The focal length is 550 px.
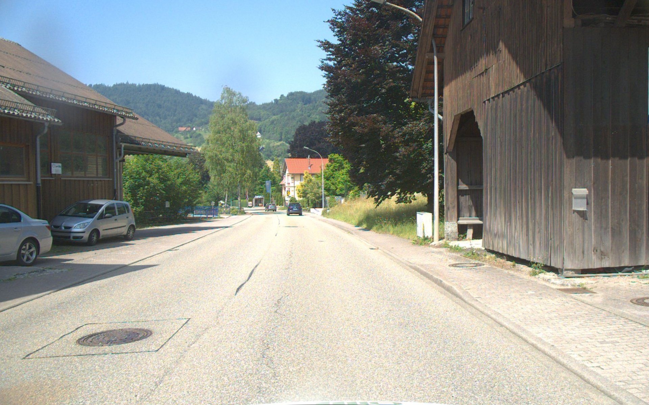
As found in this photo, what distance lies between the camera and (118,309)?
316 inches

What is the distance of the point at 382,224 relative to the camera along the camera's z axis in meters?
25.5

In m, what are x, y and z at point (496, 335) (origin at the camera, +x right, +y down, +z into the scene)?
(1.92, 1.50, 6.30)

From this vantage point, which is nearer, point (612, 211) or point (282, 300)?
point (282, 300)

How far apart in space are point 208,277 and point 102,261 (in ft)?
16.7

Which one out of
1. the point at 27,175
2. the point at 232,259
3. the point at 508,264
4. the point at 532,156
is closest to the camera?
the point at 532,156

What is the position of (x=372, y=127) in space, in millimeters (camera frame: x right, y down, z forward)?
(1761, -2840, 22617)

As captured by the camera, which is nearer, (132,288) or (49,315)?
(49,315)

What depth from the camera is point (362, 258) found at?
14.8m

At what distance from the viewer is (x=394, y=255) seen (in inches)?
611

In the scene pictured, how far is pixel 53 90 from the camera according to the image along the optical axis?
20510 millimetres

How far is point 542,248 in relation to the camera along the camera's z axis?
34.0 ft

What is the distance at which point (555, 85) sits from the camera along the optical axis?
9.68 m

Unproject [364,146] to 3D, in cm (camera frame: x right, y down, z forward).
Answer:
(155, -225, 2454)

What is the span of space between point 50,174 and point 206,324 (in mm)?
16907

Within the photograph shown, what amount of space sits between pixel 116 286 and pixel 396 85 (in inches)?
667

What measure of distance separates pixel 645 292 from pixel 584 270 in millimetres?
1538

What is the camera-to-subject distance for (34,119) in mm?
16225

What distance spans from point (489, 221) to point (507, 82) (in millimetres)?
3174

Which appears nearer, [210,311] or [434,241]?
[210,311]

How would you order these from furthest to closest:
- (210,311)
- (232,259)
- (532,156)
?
1. (232,259)
2. (532,156)
3. (210,311)

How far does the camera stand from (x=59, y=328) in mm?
6852

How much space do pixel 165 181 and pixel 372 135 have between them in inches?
1101
